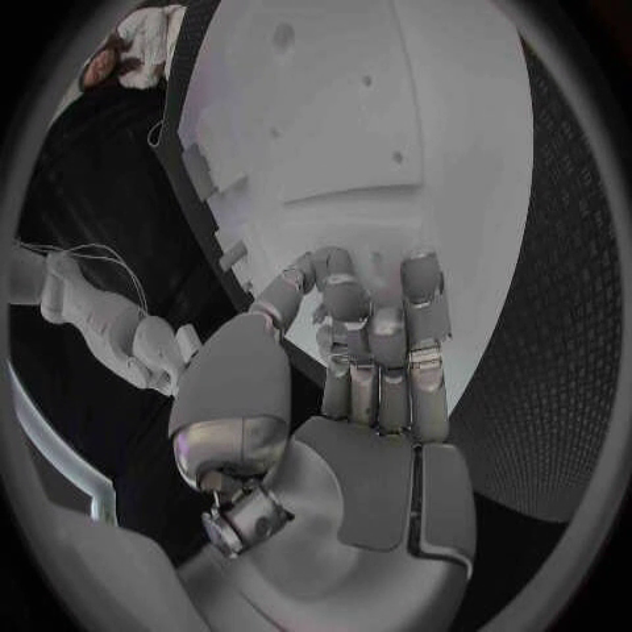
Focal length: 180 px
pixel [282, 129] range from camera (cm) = 9.1
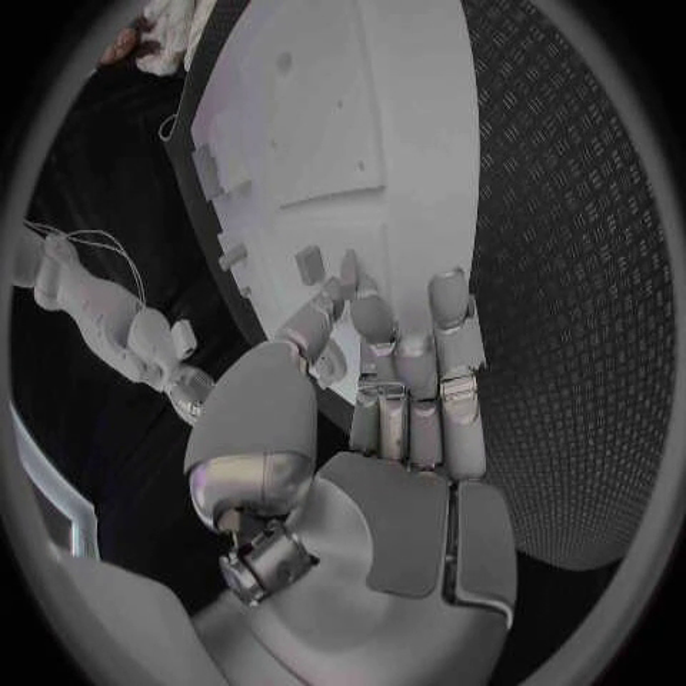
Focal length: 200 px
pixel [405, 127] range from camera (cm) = 7.3
